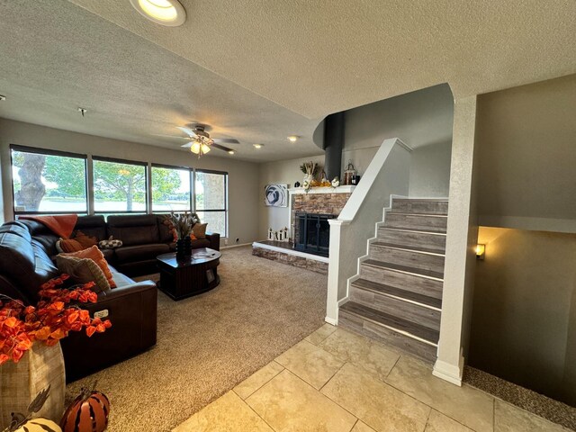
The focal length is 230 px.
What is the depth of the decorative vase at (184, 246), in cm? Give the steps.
Opposite edges: (185, 236), (186, 259)
Actual size: about 33.7 cm
Size in pixels = sqrt((186 - 185)^2 + (259 - 236)^2) = 23 px
Distance = focal length * actual size / size in pixels = 230 * 33.7 / 23 = 337.0 cm
